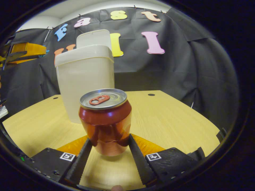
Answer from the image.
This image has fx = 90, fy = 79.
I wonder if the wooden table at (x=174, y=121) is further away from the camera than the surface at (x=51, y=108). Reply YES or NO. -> NO
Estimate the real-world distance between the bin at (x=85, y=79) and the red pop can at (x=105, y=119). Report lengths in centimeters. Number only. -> 20
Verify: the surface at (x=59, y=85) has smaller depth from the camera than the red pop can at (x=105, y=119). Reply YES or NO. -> NO
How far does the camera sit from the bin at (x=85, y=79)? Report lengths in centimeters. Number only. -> 22
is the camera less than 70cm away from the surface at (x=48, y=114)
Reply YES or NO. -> YES
